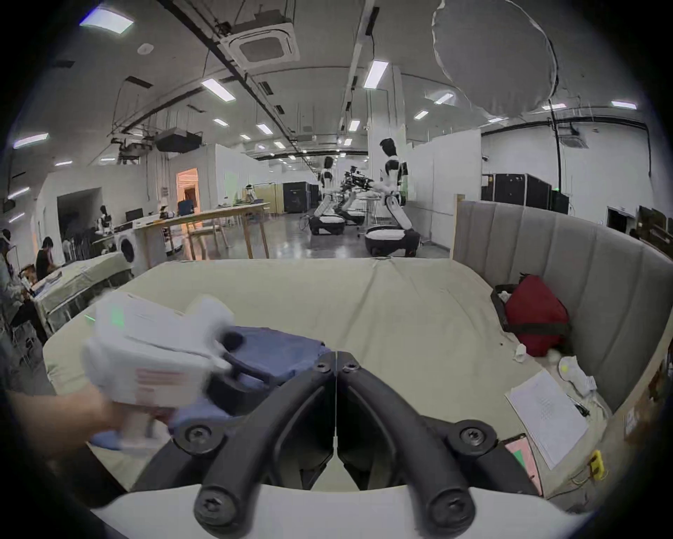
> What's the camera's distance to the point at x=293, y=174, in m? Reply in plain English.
The point at x=293, y=174 sits 7.398 meters from the camera.
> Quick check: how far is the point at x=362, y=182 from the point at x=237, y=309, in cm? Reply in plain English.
The point at x=237, y=309 lies at a distance from the point at x=362, y=182 of about 207.4 centimeters.
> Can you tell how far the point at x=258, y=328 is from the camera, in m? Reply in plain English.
The depth of the point at x=258, y=328 is 0.493 meters.
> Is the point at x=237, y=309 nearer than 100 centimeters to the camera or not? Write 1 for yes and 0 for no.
1
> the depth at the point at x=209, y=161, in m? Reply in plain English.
The point at x=209, y=161 has a depth from the camera of 5.336 meters.
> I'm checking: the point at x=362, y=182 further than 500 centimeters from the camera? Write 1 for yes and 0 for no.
0
